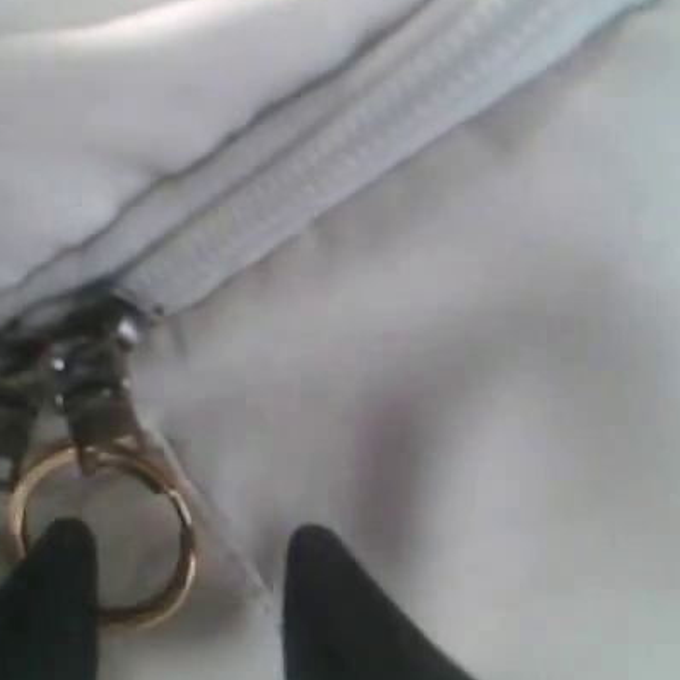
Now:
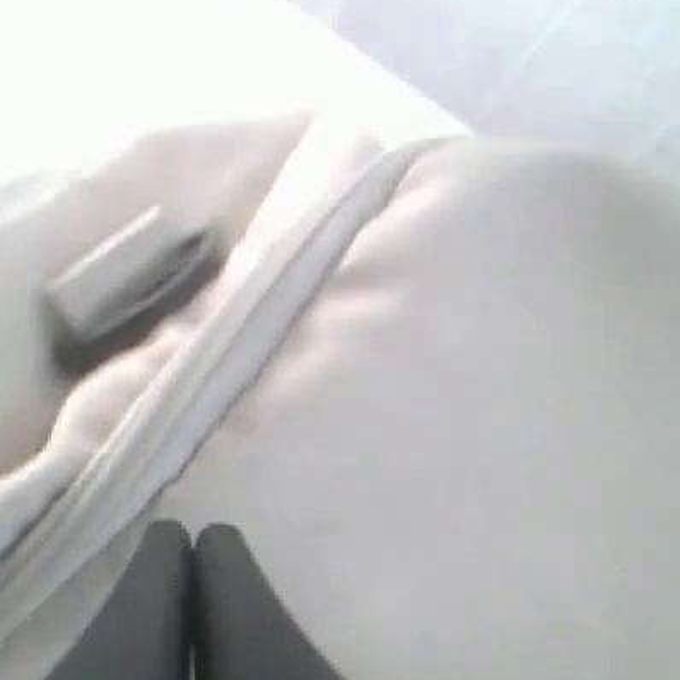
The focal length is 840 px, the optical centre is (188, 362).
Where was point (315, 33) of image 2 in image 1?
out of view
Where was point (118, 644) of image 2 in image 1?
on the gripper
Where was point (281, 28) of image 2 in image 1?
out of view
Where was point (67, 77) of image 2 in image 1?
out of view
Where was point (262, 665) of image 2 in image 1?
on the gripper
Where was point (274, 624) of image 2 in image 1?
on the gripper
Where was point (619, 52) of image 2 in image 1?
out of view
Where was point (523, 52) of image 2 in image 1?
out of view
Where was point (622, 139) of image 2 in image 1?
out of view
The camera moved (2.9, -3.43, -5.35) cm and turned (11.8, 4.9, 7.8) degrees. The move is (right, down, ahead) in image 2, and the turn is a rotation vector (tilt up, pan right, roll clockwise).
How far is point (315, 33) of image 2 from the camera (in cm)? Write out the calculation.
In image 1: out of view, so can't triangulate
Estimated depth: about 66.7 cm
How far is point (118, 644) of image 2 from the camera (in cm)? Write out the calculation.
In image 1: it moves with the camera, so can't triangulate
Estimated depth: about 8.4 cm
